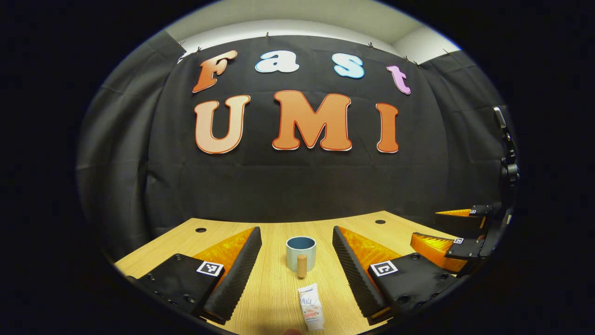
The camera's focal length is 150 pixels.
Operator: Guess how far point (310, 252) is from the lens. I need it in centimetres.
Robot: approx. 28.9cm
Operator: For this image, determine the depth of point (376, 213). I need it in centimetres.
Robot: approx. 70.7cm
Operator: How far from the camera would you say point (261, 188) is (centimetres)?
Robot: approx. 70.9cm
Operator: What depth would a depth sensor at the camera report for point (393, 102) (centimetres)?
Robot: approx. 74.1cm
Operator: Let me know the depth of point (329, 139). I need it in centimetres.
Robot: approx. 70.5cm
Operator: Can you tell how far point (363, 255) is from the camera (centimetres)?
Robot: approx. 8.2cm
